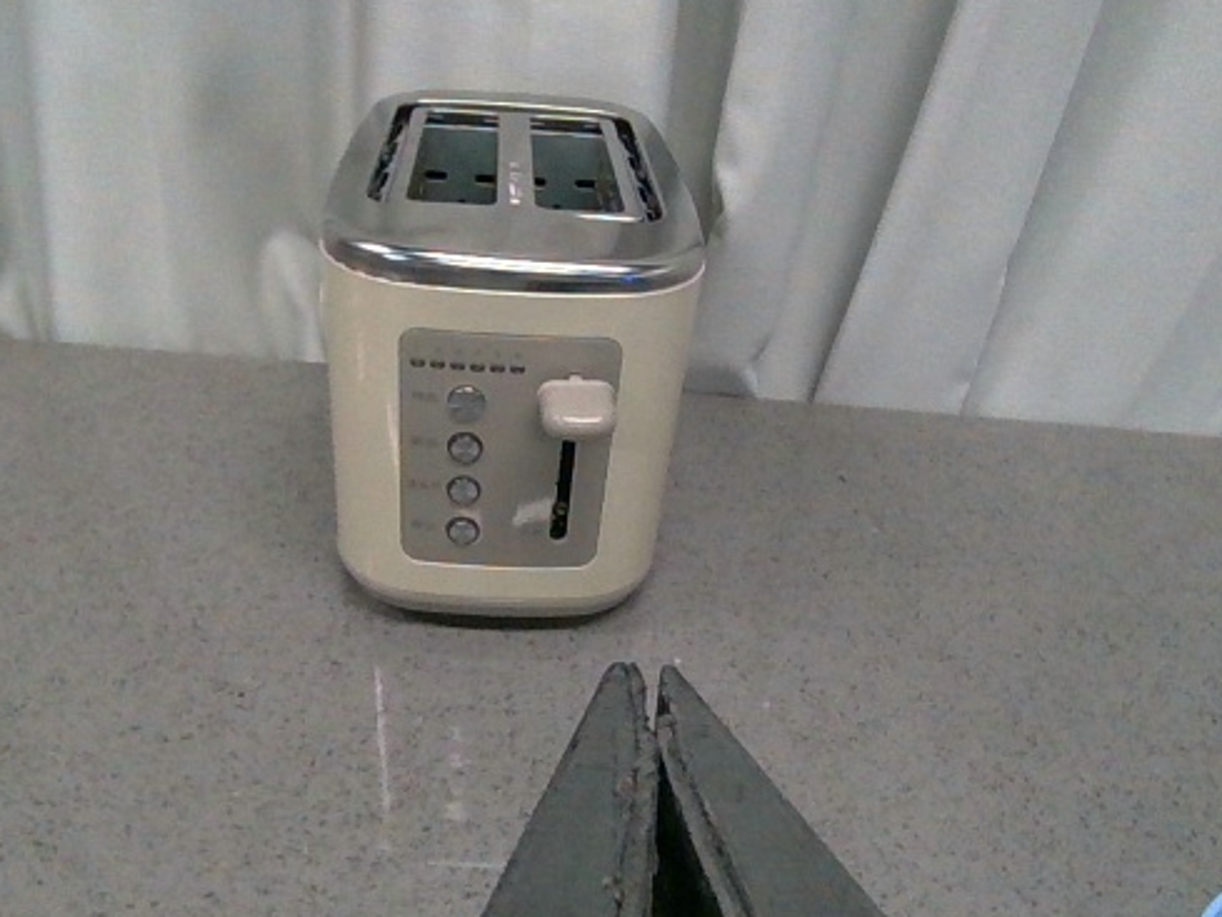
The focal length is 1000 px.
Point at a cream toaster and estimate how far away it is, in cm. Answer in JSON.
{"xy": [501, 253], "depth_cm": 36.2}
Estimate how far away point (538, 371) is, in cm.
37.9
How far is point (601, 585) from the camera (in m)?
0.45
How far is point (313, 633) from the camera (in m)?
0.46
